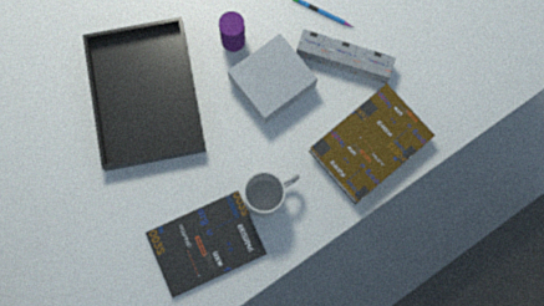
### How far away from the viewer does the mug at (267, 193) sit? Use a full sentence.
The camera's distance to the mug at (267, 193) comes out to 1.3 m.

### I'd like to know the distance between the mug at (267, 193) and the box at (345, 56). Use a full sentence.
A string stretched from the mug at (267, 193) to the box at (345, 56) would measure 0.3 m.

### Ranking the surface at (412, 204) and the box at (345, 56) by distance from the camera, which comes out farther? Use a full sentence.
When the surface at (412, 204) and the box at (345, 56) are compared by camera distance, the farther is the surface at (412, 204).

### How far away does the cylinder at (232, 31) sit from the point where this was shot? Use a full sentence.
From the lens, the cylinder at (232, 31) is about 1.3 m away.

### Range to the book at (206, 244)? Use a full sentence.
Judging by eye, the book at (206, 244) is 1.3 m from the camera.

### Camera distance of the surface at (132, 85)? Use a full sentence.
The surface at (132, 85) sits 1.3 m from the camera.

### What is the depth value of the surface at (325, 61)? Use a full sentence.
From where the picture was taken, the surface at (325, 61) is about 1.3 m away.

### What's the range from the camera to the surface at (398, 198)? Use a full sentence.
The surface at (398, 198) sits 2.1 m from the camera.

